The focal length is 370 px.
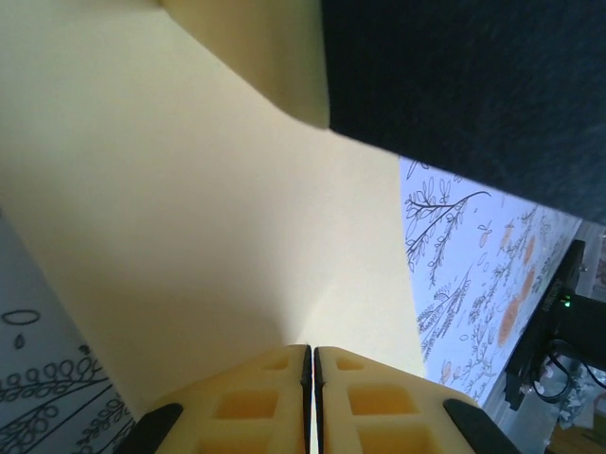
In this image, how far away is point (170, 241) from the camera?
2.75 inches

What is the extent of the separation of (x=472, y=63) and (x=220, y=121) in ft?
0.168

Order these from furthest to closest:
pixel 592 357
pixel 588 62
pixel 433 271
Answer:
pixel 592 357 > pixel 433 271 > pixel 588 62

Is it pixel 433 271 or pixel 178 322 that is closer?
pixel 178 322

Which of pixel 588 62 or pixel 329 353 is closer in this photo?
pixel 588 62

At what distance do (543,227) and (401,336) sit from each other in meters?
0.204

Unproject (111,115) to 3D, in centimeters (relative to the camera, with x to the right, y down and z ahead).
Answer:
(-3.1, -1.8, 5.8)

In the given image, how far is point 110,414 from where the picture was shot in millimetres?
69

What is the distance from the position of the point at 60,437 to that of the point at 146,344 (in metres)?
0.020

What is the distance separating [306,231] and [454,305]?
0.409 feet

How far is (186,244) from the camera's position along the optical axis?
0.237 ft

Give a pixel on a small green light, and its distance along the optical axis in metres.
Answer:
(567, 305), 0.349 metres

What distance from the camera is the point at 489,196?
18.5cm

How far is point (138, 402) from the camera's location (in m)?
0.073

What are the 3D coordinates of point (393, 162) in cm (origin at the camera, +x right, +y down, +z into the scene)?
(2.8, -2.1, 11.7)

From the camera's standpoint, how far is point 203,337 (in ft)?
0.264

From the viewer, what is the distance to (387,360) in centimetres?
14.8

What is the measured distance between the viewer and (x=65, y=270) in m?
0.058
